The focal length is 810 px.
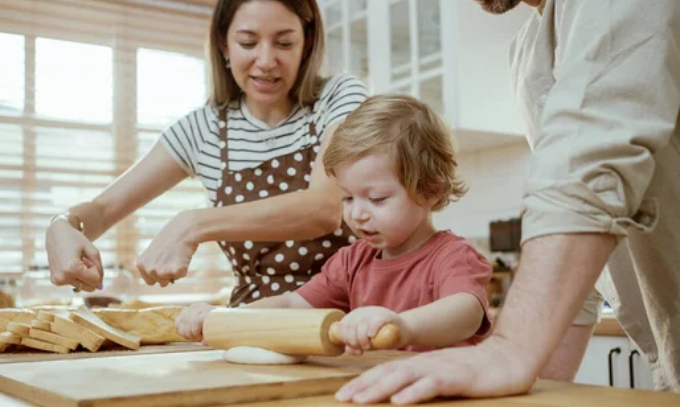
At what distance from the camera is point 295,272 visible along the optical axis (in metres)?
1.48

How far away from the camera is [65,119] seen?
3.57 m

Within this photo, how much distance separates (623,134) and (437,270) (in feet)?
1.43

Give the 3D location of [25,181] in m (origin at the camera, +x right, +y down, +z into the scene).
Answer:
(-1.34, -0.09, 3.48)

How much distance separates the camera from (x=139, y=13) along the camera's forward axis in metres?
3.75

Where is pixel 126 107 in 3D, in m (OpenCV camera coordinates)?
(-0.97, -0.44, 3.69)

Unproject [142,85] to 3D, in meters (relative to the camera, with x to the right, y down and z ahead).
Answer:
(-0.91, -0.54, 3.74)

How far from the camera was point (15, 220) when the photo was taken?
3.43 meters

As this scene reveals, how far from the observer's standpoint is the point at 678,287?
919 millimetres

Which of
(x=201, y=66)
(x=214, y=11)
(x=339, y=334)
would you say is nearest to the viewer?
(x=339, y=334)

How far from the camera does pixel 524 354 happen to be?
0.69m

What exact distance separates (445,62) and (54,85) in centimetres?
169

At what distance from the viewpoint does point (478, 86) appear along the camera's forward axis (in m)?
3.19

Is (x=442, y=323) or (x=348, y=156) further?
(x=348, y=156)

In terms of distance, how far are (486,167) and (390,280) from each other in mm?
2523

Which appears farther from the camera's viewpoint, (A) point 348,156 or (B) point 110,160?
(B) point 110,160

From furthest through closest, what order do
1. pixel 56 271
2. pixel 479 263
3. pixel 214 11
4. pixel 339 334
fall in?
pixel 214 11 > pixel 56 271 > pixel 479 263 > pixel 339 334

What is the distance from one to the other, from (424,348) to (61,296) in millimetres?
2515

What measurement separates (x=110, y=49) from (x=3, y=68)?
1.50 feet

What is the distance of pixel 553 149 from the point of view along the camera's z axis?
0.75 m

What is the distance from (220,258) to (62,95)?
1.02m

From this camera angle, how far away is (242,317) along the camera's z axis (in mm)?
917

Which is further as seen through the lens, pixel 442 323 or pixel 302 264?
pixel 302 264
